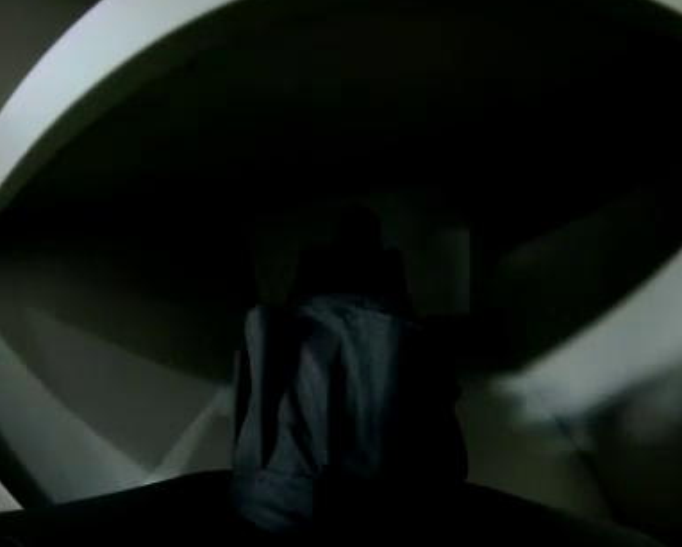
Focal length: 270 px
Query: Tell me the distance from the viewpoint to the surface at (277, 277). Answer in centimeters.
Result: About 40.4 centimeters.
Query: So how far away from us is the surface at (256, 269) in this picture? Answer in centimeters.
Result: About 40.5 centimeters.
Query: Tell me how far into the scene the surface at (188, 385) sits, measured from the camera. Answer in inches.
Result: About 8.7 inches.
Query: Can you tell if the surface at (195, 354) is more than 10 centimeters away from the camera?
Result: Yes.
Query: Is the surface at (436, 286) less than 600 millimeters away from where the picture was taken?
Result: Yes.
